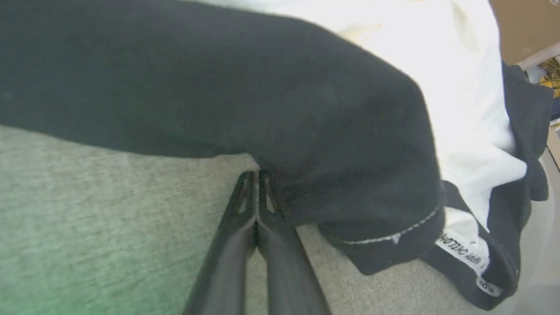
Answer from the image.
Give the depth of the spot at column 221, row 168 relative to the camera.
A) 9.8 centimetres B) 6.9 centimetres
A
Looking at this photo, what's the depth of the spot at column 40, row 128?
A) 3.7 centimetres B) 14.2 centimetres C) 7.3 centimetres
C
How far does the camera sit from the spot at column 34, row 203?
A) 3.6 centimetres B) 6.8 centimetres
B
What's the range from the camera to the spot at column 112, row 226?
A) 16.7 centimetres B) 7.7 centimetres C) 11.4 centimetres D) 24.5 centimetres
B
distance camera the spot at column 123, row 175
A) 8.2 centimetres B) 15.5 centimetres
A
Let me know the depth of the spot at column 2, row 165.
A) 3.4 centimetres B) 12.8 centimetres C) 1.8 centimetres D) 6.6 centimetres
D
